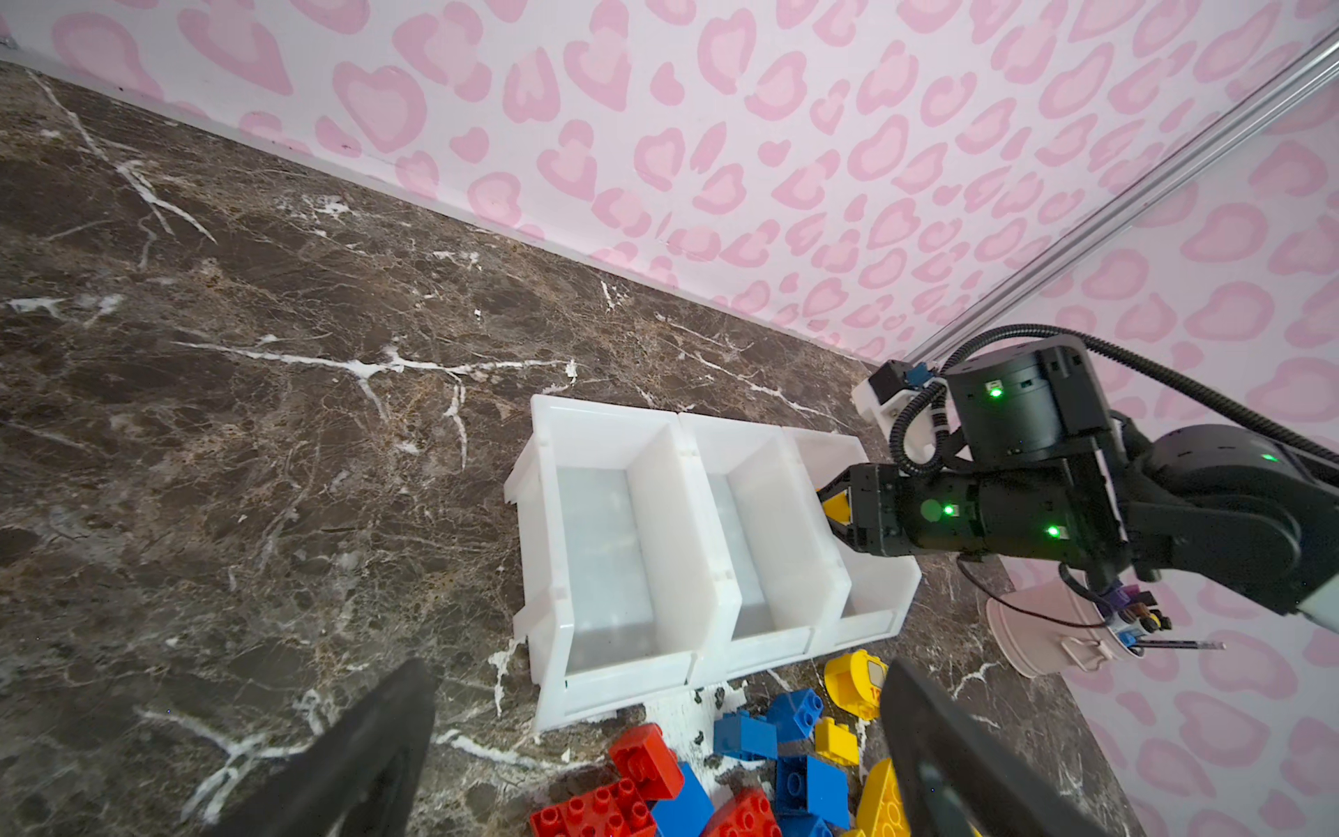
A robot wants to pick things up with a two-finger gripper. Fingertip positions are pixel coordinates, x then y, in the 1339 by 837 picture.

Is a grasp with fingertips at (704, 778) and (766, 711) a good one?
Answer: No

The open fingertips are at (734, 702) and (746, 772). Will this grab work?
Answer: Yes

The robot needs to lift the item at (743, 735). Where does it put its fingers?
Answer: [[736, 698], [738, 778]]

